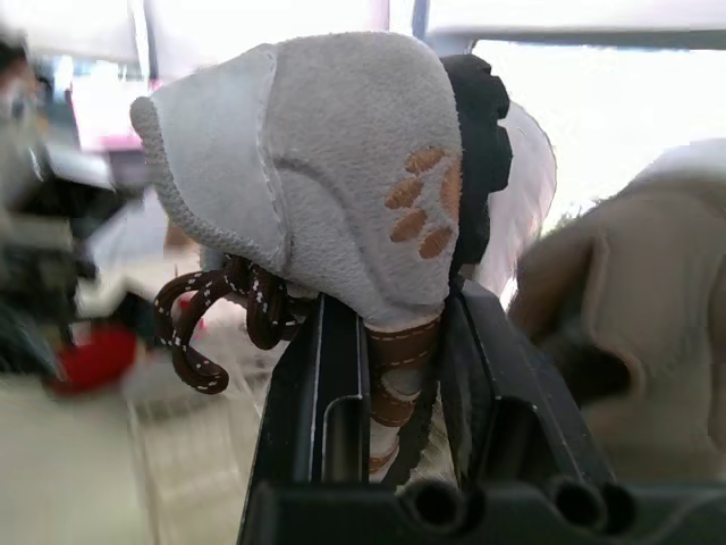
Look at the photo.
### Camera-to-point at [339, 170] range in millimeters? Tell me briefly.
Roughly 67 millimetres.

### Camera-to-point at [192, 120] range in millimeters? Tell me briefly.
Roughly 71 millimetres.

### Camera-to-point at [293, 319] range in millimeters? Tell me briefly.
Roughly 86 millimetres.

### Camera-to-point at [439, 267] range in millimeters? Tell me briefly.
Roughly 76 millimetres.

